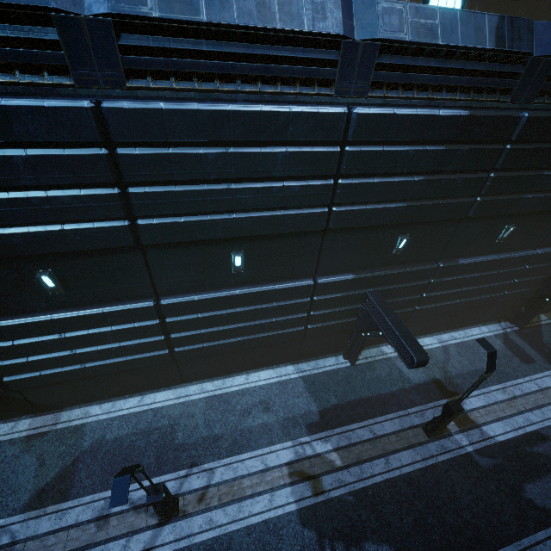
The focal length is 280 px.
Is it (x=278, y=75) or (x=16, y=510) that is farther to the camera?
(x=16, y=510)

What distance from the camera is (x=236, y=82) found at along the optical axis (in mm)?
6613

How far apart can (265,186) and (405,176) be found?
4.74 metres

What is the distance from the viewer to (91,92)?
19.7 feet

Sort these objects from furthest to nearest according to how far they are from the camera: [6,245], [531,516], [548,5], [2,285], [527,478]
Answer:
[548,5]
[527,478]
[531,516]
[2,285]
[6,245]

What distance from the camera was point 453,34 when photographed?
729 centimetres

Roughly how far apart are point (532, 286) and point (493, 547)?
1308 centimetres

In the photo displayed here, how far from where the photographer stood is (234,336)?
1188 centimetres

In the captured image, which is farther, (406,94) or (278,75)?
(406,94)

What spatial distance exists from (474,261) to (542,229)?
3627mm

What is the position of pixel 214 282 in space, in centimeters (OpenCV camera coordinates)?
(-220, 27, 999)

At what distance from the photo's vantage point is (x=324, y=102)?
7312 millimetres

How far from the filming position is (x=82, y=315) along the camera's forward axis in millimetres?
9148

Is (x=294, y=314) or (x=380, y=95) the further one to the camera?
(x=294, y=314)

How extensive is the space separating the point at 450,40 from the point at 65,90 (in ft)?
31.2

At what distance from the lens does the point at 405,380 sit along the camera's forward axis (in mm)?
14492

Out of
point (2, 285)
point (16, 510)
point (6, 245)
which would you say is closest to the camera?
point (6, 245)

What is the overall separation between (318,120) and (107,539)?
14.8 meters

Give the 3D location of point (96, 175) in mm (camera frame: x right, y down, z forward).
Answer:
(-4311, -2420, 6648)

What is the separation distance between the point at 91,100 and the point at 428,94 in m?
8.69

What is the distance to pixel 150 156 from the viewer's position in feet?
21.9

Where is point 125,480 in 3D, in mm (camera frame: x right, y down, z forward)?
(-3257, 4451, 5973)

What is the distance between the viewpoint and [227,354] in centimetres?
1294
